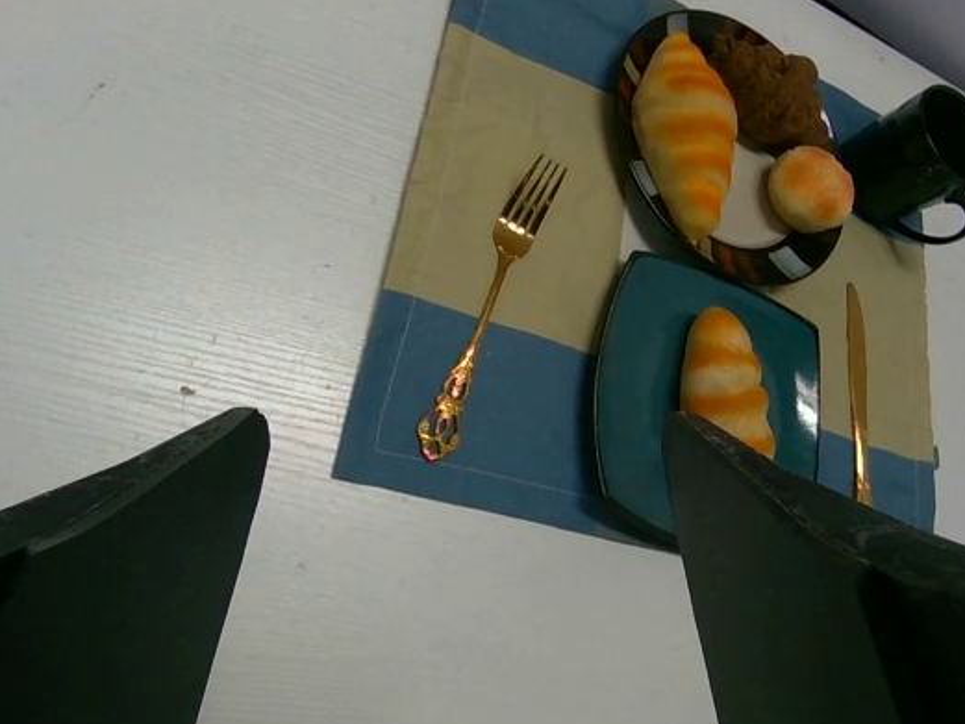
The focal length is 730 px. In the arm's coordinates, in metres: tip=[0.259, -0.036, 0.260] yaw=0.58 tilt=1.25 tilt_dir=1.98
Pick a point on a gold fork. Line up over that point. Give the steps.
Gold fork: at (515, 226)
Going straight down, the gripper lands at: (255, 517)
Gap right in the image ≈ 0.139 m
Gap up in the image ≈ 0.185 m
Image right, in the arm's axes = (cos(yaw), sin(yaw)) = (cos(0.58), sin(0.58)) = (0.836, 0.548)
Image up, in the arm's axes = (-sin(yaw), cos(yaw)) = (-0.548, 0.836)
Move = gap right * image right + gap up * image up = 0.139 * (0.836, 0.548) + 0.185 * (-0.548, 0.836) = (0.015, 0.231) m
Target = tip + move = (0.259, -0.036) + (0.015, 0.231) = (0.274, 0.195) m
Length of the move = sqrt(0.015^2 + 0.231^2) = 0.231 m
Lined up before moving (within 0.02 m)? 0.231 >= 0.02, so no
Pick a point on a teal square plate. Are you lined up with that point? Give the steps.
Teal square plate: at (660, 299)
Going straight down, the gripper lands at: (255, 517)
Gap right in the image ≈ 0.237 m
Gap up in the image ≈ 0.148 m
Image right, in the arm's axes = (cos(yaw), sin(yaw)) = (cos(0.58), sin(0.58)) = (0.836, 0.548)
Image up, in the arm's axes = (-sin(yaw), cos(yaw)) = (-0.548, 0.836)
Move = gap right * image right + gap up * image up = 0.237 * (0.836, 0.548) + 0.148 * (-0.548, 0.836) = (0.117, 0.254) m
Target = tip + move = (0.259, -0.036) + (0.117, 0.254) = (0.376, 0.218) m
Length of the move = sqrt(0.117^2 + 0.254^2) = 0.280 m
Lined up (within 0.02 m)? 0.280 >= 0.02, so no
